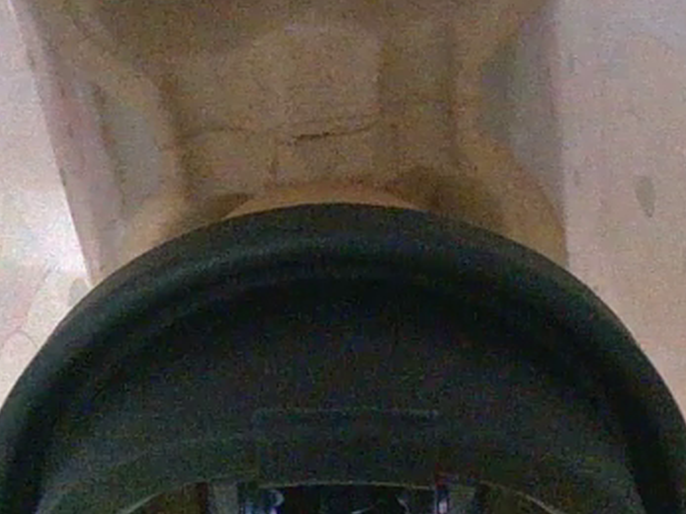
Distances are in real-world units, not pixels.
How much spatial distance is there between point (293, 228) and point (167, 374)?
0.020 meters

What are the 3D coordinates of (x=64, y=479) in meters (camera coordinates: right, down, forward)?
(-0.027, 0.022, 0.073)

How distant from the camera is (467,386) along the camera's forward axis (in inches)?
2.92

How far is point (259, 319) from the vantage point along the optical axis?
8.1 centimetres

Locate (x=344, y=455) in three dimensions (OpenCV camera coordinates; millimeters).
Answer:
(0, 17, 67)

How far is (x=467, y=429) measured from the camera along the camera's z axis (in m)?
0.069

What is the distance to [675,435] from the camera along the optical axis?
0.288 ft

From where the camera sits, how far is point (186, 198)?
0.163 metres

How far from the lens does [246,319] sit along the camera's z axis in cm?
8.1

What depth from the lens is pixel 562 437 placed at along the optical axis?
0.241ft

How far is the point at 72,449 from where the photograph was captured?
7.7 cm

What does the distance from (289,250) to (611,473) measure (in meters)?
0.039

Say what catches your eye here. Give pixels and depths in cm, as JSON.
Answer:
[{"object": "takeout coffee", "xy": [339, 396], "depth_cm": 7.0}]

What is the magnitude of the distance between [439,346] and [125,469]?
1.29 inches

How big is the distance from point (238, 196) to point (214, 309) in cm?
8.3
